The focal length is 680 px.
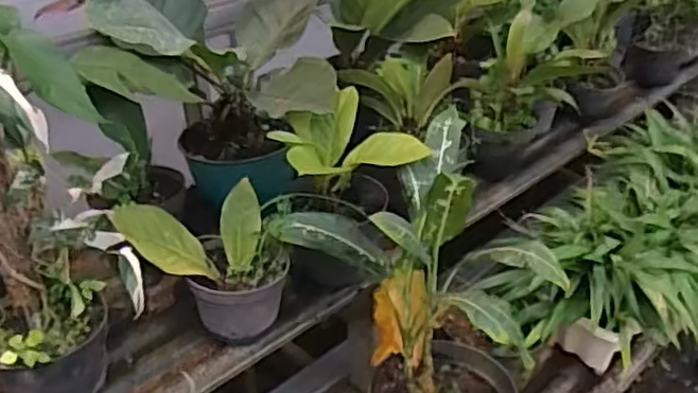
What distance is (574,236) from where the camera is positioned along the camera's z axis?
137.2cm

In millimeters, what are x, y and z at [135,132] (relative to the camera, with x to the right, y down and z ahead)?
(-392, -117, 1261)

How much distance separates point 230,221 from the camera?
110.4 cm

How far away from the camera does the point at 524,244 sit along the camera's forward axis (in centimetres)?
100.4

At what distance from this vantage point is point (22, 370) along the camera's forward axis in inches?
34.44

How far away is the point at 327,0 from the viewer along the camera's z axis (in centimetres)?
159.8

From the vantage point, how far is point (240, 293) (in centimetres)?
105.4

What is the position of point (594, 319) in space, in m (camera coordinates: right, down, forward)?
(0.460, 0.230, 1.270)

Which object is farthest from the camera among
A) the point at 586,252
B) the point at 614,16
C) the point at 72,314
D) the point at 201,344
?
the point at 614,16

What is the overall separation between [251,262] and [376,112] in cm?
46.5

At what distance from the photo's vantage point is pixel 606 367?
4.719 feet

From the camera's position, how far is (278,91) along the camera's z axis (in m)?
1.262

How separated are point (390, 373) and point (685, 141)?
0.974m

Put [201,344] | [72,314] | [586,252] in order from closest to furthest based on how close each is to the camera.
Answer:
[72,314]
[201,344]
[586,252]

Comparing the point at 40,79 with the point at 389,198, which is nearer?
the point at 40,79

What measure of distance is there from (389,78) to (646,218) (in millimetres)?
624

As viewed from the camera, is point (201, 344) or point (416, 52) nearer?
point (201, 344)

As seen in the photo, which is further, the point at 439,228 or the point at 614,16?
the point at 614,16

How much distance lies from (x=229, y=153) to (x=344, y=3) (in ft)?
1.473

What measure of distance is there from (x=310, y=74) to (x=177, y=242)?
389mm

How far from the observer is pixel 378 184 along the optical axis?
122.6cm

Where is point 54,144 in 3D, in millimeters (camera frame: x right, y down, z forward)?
(-533, -94, 1247)

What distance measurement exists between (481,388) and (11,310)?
78.3 cm
